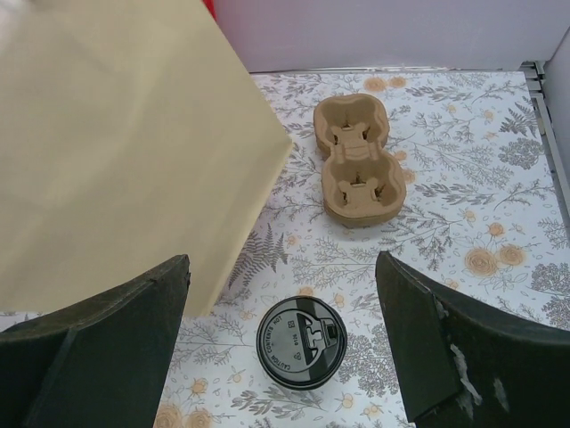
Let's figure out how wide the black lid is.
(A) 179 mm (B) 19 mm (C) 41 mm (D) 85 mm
(D)
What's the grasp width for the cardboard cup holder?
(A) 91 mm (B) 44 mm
(A)
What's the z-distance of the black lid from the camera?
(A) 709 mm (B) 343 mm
(B)
